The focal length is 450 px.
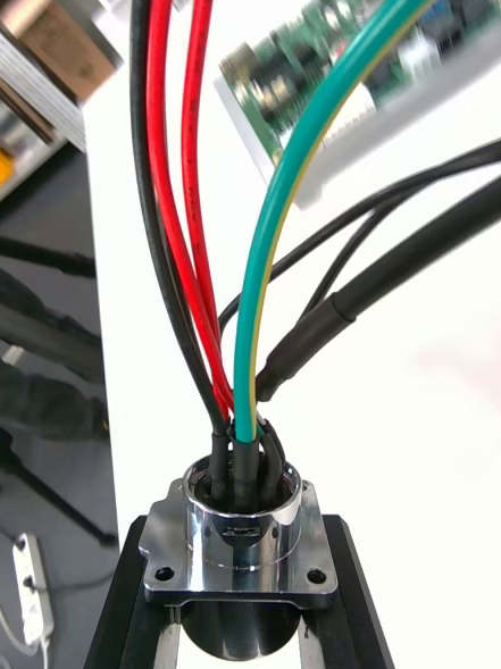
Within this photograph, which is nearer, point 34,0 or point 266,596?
point 266,596

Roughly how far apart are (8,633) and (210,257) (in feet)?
4.692

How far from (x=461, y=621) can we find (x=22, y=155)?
2.756 m

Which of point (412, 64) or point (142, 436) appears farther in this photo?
point (142, 436)

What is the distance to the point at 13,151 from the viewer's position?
2.363 metres

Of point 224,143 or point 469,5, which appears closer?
point 469,5

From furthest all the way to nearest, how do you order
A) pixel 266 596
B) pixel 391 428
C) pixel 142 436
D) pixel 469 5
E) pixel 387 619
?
pixel 142 436, pixel 391 428, pixel 387 619, pixel 469 5, pixel 266 596

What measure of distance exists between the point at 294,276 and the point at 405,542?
22.6 centimetres

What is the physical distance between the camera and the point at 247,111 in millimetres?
286

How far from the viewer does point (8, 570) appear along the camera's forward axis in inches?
55.63

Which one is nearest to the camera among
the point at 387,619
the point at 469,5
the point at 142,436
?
the point at 469,5

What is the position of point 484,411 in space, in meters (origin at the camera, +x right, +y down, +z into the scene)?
(0.146, 0.048, 0.277)

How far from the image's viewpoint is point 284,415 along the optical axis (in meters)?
0.346

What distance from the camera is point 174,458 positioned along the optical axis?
1.249 ft

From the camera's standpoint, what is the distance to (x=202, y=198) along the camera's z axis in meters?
0.520

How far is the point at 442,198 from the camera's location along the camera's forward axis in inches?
12.91

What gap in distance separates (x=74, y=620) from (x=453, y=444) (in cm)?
131.4

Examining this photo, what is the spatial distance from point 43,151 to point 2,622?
2112 millimetres

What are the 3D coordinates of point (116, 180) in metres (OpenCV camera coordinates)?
(-0.198, -0.228, 0.652)

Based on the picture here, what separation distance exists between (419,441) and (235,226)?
285mm

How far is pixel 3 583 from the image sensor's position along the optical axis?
139.7cm

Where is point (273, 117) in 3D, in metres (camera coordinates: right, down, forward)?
(0.014, -0.133, 0.269)

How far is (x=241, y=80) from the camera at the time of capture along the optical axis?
0.302 meters
